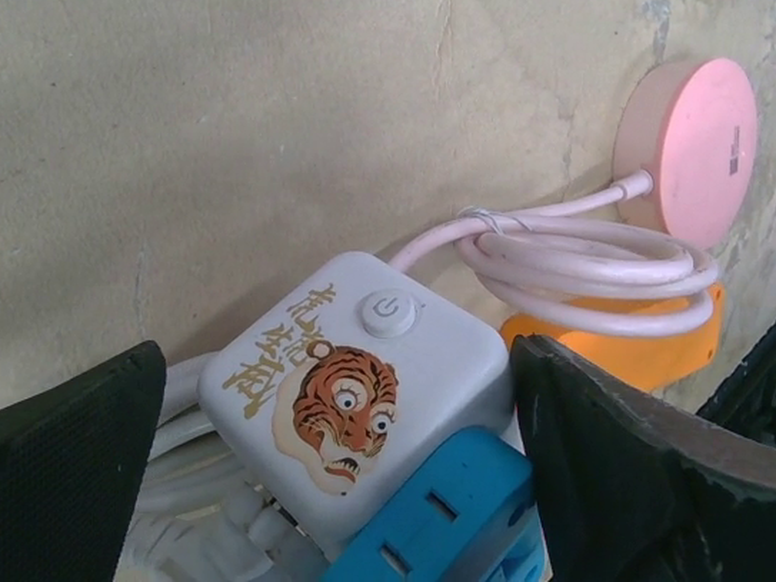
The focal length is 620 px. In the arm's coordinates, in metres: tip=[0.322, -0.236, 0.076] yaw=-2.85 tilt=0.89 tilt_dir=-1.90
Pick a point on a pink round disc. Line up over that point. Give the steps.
Pink round disc: at (688, 130)
Spot straight below the gripper: (346, 344)
Error right in the picture ≈ 0.228 m
Error up in the picture ≈ 0.056 m
Picture right, in the arm's axes = (cos(yaw), sin(yaw)) = (cos(-2.85), sin(-2.85)) = (-0.958, -0.287)
Picture up, in the arm's axes = (-sin(yaw), cos(yaw)) = (0.287, -0.958)
Move = error right · picture right + error up · picture up = 0.228 · (-0.958, -0.287) + 0.056 · (0.287, -0.958) = (-0.202, -0.119) m
Goal = tip + move = (0.322, -0.236) + (-0.202, -0.119) = (0.120, -0.355) m
Distance to move = √((-0.202)² + (-0.119)²) = 0.234 m
Lined up before moving (within 0.02 m)? 0.234 ≥ 0.02, so no
